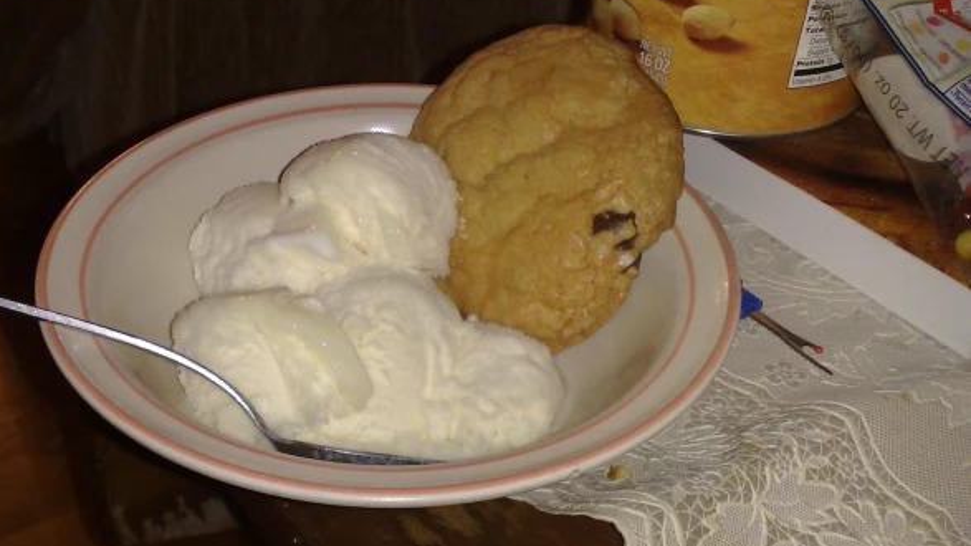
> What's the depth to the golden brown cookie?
16.7in
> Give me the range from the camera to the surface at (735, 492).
15.8in
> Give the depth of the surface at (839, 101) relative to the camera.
19.6in
